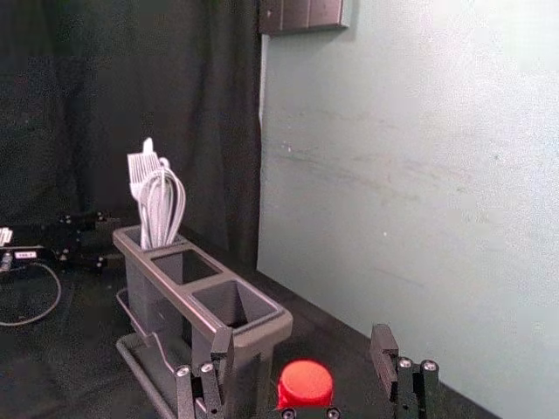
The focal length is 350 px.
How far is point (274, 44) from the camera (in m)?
0.916
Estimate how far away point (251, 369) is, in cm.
25.5
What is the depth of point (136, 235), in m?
0.389
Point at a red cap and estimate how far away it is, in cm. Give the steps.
Pixel: (304, 383)
Endpoints: (278, 384), (334, 384)
Size in the image = 334 - 278 = 56 px
Physical size ≈ 3.1 cm
Distance from the camera = focal length * physical size / size in the image = 350 * 3.1 / 56 = 19.4 cm
